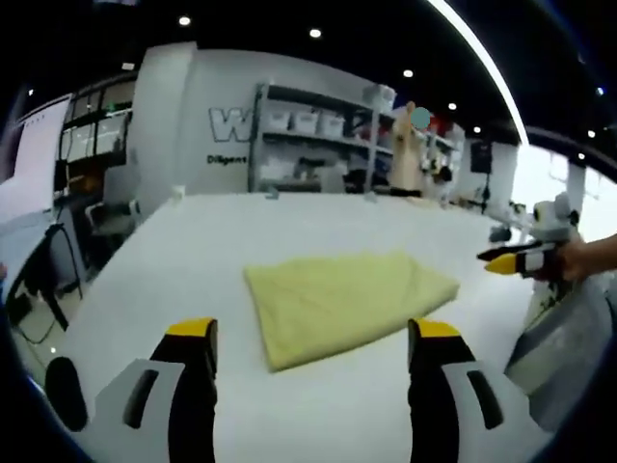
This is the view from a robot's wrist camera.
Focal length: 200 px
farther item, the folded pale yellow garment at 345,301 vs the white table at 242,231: the white table
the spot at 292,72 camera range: 2.30 m
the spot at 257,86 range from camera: 2.19 m
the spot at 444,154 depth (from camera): 3.52 m
